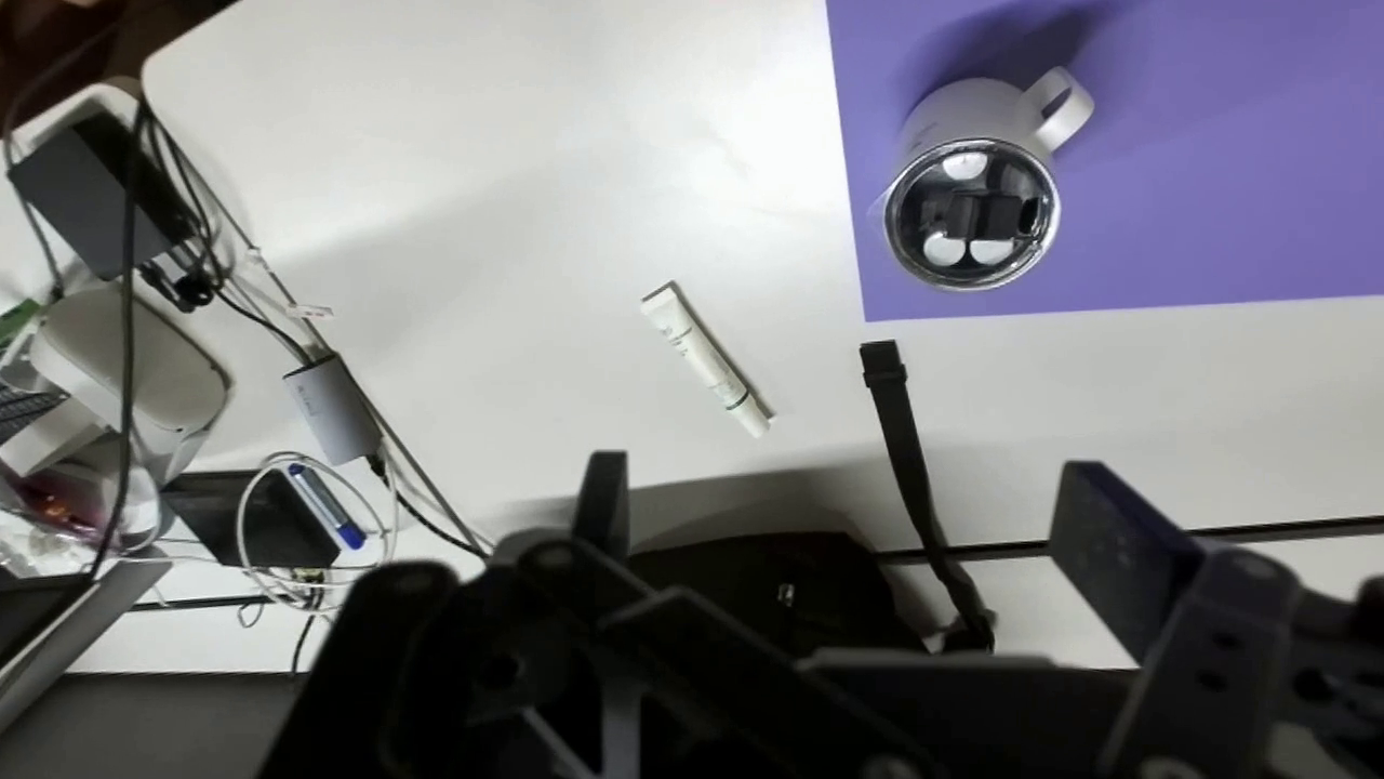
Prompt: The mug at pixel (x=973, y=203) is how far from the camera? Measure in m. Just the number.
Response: 0.400

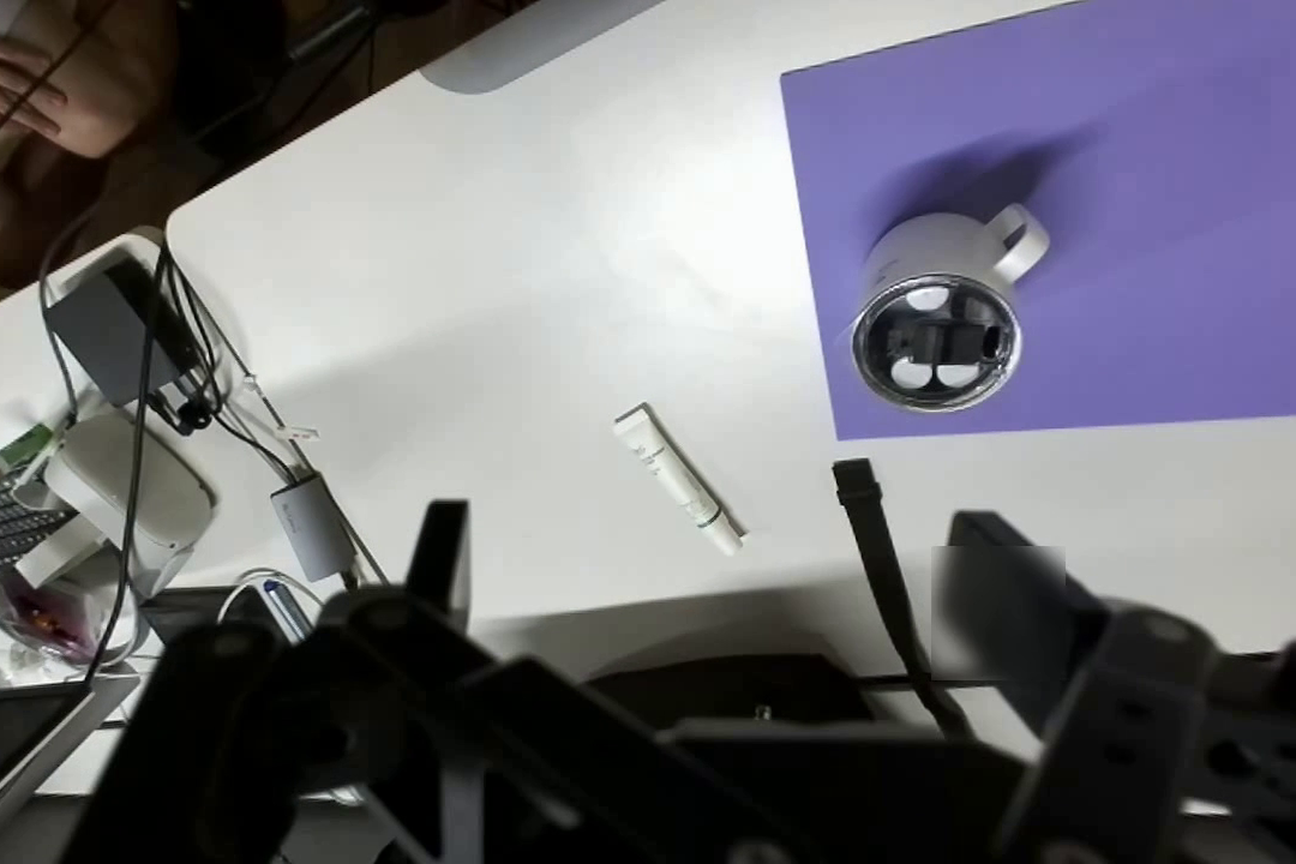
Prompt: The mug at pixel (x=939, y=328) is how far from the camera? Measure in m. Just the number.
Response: 0.477

